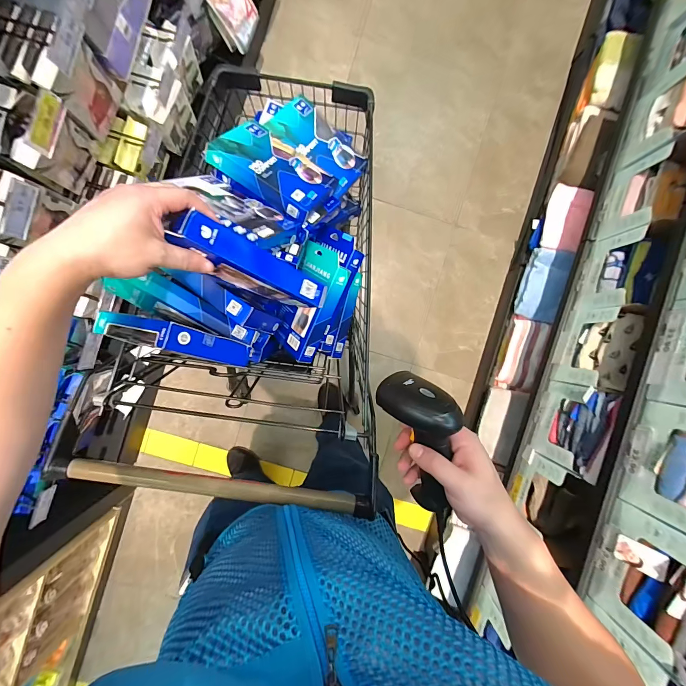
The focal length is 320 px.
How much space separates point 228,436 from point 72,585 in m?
0.609

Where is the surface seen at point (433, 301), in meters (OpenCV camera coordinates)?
(0.353, -0.162, 1.265)

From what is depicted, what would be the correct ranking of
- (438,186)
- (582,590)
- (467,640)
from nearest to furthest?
(467,640), (582,590), (438,186)

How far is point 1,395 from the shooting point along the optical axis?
237 mm

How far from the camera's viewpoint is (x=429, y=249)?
129.2cm

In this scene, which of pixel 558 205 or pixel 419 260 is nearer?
pixel 558 205

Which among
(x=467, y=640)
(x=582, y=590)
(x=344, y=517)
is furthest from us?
(x=582, y=590)

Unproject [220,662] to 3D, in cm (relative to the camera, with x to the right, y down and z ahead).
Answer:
(-9.8, 25.5, 25.9)

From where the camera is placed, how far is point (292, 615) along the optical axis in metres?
0.268

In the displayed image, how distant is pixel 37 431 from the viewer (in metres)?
0.267

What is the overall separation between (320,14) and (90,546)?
1951 millimetres

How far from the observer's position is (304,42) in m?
1.203

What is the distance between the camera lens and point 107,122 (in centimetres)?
76.5

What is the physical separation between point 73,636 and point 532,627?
145.1cm

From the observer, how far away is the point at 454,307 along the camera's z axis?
1.266m

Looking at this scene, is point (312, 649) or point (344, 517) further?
point (344, 517)

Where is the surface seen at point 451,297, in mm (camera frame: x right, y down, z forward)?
(422, -179, 1264)

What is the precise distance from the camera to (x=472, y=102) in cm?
119.8

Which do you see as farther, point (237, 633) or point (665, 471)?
point (665, 471)

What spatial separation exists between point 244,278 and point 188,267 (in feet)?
0.226

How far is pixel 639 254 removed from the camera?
2.424ft

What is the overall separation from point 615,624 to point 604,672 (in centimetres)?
40.4

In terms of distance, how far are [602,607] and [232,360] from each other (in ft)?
2.597
